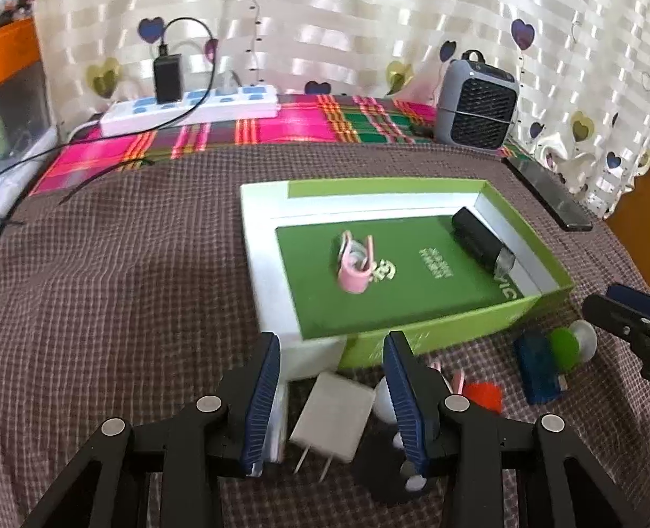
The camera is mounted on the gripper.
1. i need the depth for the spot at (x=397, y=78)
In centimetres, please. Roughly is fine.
50
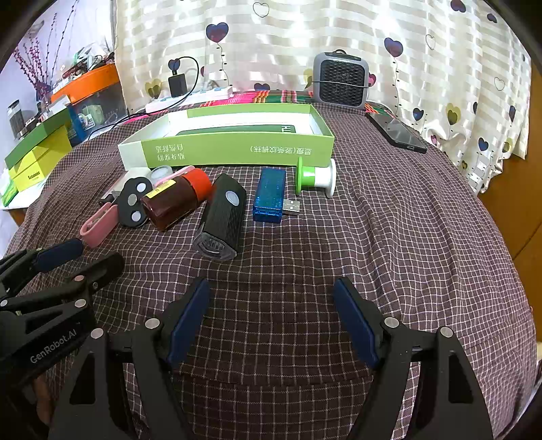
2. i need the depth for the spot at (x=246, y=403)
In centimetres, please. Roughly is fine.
7
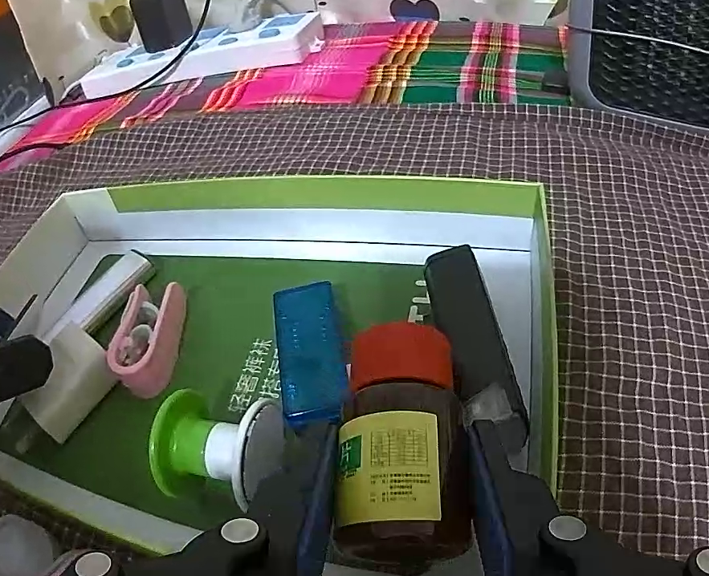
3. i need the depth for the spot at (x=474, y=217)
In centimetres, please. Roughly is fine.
18
